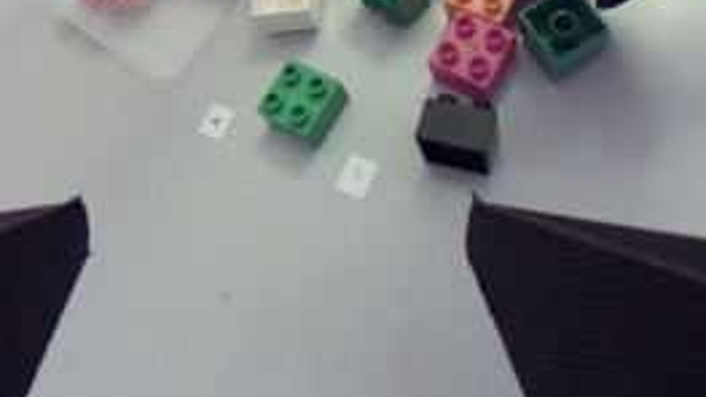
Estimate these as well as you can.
### Given the surface at (586, 132) and the surface at (522, 344), return the one closer to the camera.
Options: the surface at (586, 132) | the surface at (522, 344)
the surface at (522, 344)

### Straight-line distance, the surface at (591, 87) to the surface at (586, 132)?
Options: 23 mm | 49 mm | 224 mm | 105 mm
23 mm

### distance from camera to the surface at (616, 151)?
Options: 259 mm | 126 mm
259 mm

### Quick check: how far is the surface at (277, 301) from the surface at (616, 151)?
Options: 85 mm | 168 mm
168 mm

